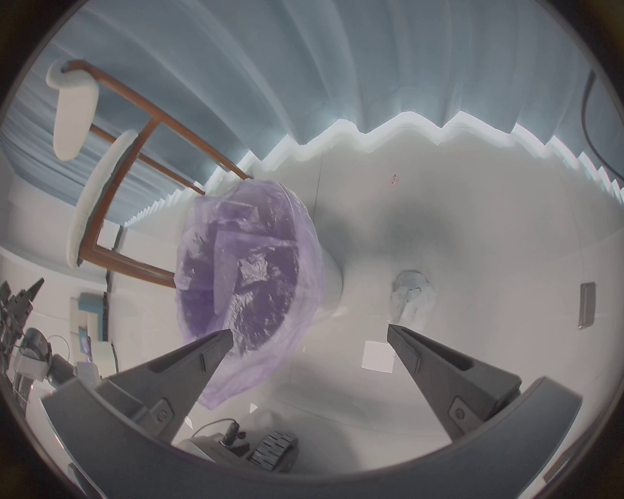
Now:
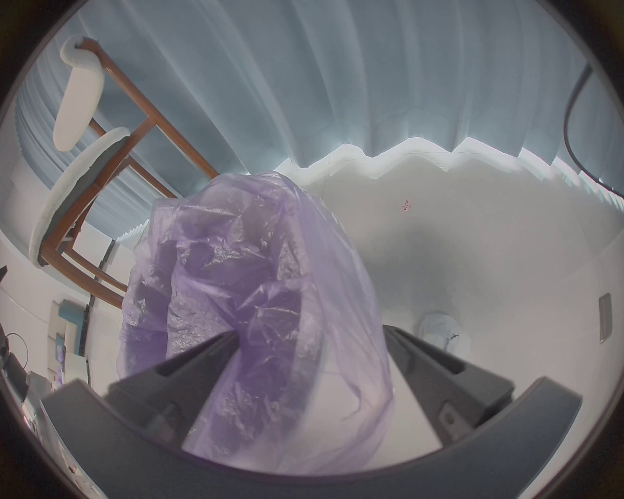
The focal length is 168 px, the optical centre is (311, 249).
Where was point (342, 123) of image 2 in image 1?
[336, 101]
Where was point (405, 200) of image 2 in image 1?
[394, 174]
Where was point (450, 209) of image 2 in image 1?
[434, 183]
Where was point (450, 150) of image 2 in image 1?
[441, 126]
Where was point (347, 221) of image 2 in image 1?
[342, 194]
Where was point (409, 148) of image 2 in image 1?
[402, 122]
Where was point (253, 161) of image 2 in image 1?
[253, 140]
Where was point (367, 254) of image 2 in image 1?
[358, 223]
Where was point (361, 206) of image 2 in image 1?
[355, 180]
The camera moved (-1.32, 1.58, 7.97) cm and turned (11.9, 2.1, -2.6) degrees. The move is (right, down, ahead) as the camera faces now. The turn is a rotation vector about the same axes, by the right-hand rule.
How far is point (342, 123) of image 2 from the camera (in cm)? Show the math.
Match in image 1: (336, 101)
Lens distortion: too large to triangulate
Depth by eye: about 42.9 cm
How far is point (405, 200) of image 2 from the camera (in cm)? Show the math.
Match in image 1: (394, 174)
Lens distortion: too large to triangulate
Depth by eye: about 37.6 cm
